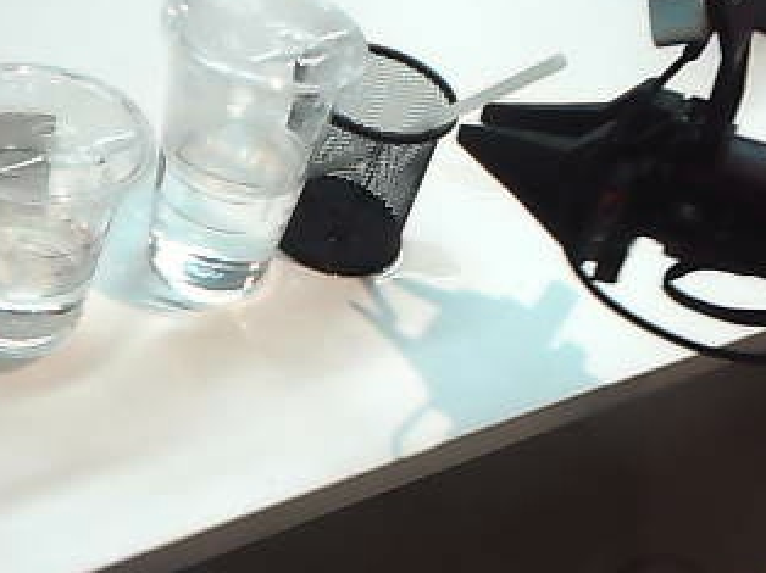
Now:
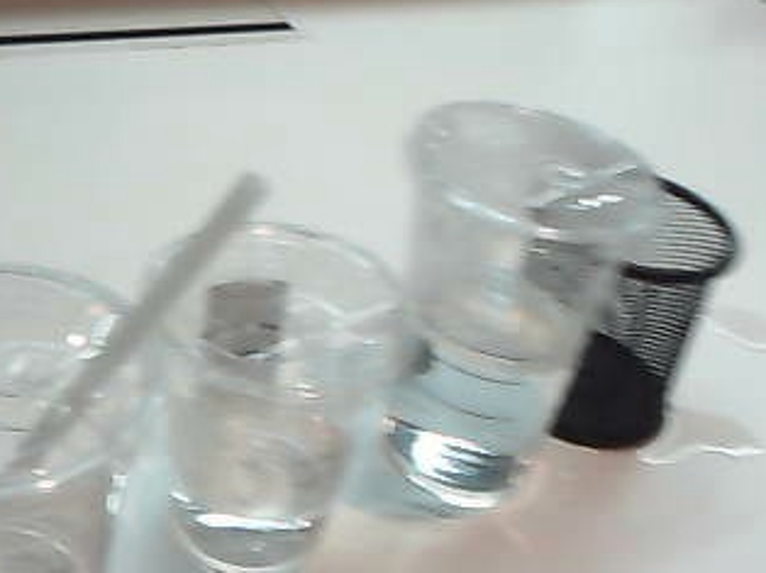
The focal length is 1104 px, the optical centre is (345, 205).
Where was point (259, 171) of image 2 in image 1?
[71, 19]
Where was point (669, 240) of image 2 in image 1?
[392, 99]
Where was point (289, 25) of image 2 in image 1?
out of view
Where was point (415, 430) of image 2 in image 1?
[164, 243]
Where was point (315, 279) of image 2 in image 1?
[74, 112]
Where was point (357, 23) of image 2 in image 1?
out of view
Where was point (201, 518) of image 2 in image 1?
out of view
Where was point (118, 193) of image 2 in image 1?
out of view
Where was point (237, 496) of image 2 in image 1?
out of view
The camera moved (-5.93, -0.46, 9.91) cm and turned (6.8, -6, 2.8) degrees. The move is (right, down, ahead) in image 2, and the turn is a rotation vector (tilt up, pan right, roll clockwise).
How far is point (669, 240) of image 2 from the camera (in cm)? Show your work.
In image 1: (392, 99)
Lens distortion: small
With the camera's turn undone = (392, 99) rotated by (-6.8, 6, -2.8) degrees = (506, 225)
Shift in x = 506 - 669 = -163 px
Pixels from centre = 506 - 345 = 161 px
Depth = (focal length * move right - pixels from centre * move ahead) / shift = (1104 * (-5.93) - 161 * 9.91) / (-163) = (-6546.72 - 1595.51) / (-163) = -8142.23 / (-163) = 50.0 cm
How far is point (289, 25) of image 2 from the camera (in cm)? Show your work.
In image 1: out of view, so can't triangulate
Estimated depth ~ 86.7 cm
